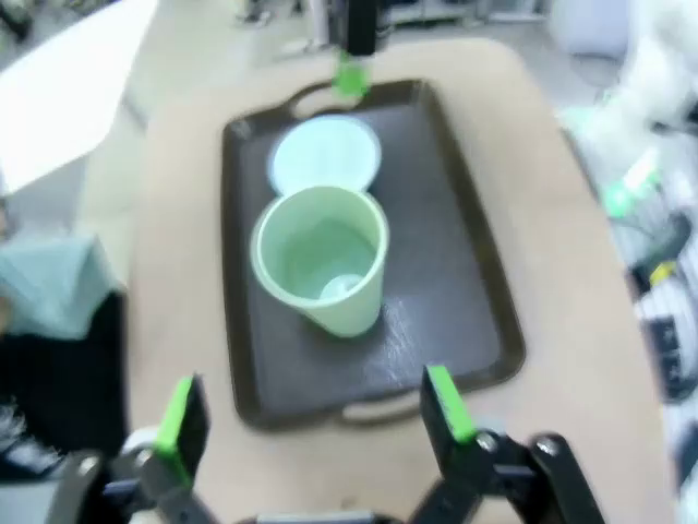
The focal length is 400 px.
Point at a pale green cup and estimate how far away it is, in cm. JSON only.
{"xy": [319, 246], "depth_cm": 34.8}
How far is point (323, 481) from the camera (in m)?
0.350
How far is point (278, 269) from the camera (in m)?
0.296
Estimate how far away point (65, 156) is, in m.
0.612
